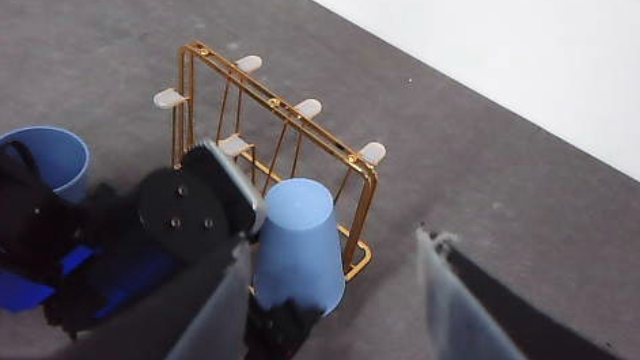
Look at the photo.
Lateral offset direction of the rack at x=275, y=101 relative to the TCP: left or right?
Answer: left
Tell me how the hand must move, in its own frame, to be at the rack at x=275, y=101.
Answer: 60 millimeters left, then 93 millimeters down, then 381 millimeters forward
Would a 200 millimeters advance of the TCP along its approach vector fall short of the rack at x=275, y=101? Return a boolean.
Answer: True
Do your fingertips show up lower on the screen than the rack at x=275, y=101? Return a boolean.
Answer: True
